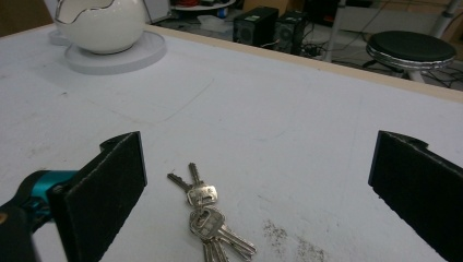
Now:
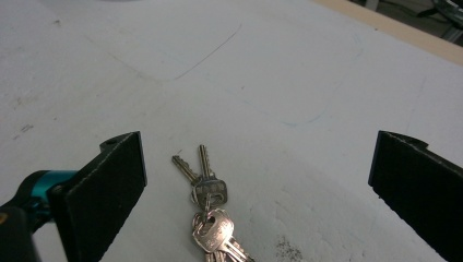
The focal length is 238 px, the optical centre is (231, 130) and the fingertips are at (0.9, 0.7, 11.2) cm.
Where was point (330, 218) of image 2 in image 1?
[305, 202]
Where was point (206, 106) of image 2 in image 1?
[192, 135]
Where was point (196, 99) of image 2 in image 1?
[183, 132]
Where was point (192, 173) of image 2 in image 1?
[185, 184]
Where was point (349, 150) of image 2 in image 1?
[312, 152]
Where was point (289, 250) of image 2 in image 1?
[275, 230]
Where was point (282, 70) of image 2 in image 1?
[250, 104]
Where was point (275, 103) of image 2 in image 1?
[248, 127]
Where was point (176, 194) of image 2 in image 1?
[173, 202]
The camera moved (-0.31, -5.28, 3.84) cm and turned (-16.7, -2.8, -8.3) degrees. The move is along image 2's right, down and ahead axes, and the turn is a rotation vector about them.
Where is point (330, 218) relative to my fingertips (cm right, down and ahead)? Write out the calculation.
Same point in image 1: (305, 202)
Lens distortion: small
Without the rotation = (305, 202) rotated by (16.7, 2.8, 8.3) degrees = (308, 142)
Disparity in y = 142 - 218 = -76 px
Pixels from centre = 142 - 130 = 12 px
Depth = (focal length * move down - pixels from centre * move ahead) / disparity = (238 * (-5.28) - 12 * 3.84) / (-76) = (-1256.64 - 46.08) / (-76) = -1302.72 / (-76) = 17.1 cm
Right of the camera = (x - centre x) * depth / focal length = (330 - 231) * 17.1 / 238 = 7.1 cm
Down from the camera = (y - centre y) * depth / focal length = (218 - 130) * 17.1 / 238 = 6.3 cm
From the fingertips = (right, down, depth) - fingertips = (7.1, 6.3, 17.1) - (0.9, 0.7, 11.2) = (6.2, 5.6, 5.9) cm
Would the fingertips close on that exact spot? no
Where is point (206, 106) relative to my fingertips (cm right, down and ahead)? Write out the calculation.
Same point in image 1: (192, 135)
Lens distortion: small
Without the rotation = (192, 135) rotated by (16.7, 2.8, 8.3) degrees = (207, 59)
Disparity in y = 59 - 106 = -47 px
Pixels from centre = 59 - 130 = -71 px
Depth = (focal length * move down - pixels from centre * move ahead) / disparity = (238 * (-5.28) - (-71) * 3.84) / (-47) = (-1256.64 - (-272.64)) / (-47) = -984 / (-47) = 20.9 cm
Right of the camera = (x - centre x) * depth / focal length = (206 - 231) * 20.9 / 238 = -2.2 cm
Down from the camera = (y - centre y) * depth / focal length = (106 - 130) * 20.9 / 238 = -2.1 cm
From the fingertips = (right, down, depth) - fingertips = (-2.2, -2.1, 20.9) - (0.9, 0.7, 11.2) = (-3.1, -2.8, 9.7) cm
Would the fingertips close on that exact spot? no
